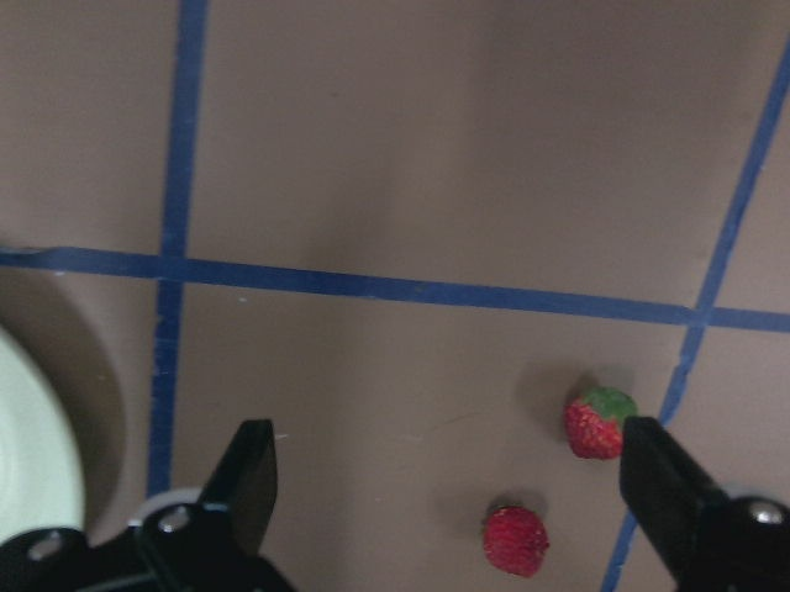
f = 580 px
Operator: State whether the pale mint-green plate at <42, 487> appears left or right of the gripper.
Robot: The answer is left.
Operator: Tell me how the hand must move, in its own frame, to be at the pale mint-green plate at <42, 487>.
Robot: The gripper should go 15.6 centimeters to the left, 5.1 centimeters down and 5.5 centimeters forward.
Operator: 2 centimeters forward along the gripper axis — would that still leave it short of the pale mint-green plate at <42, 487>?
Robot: Yes.
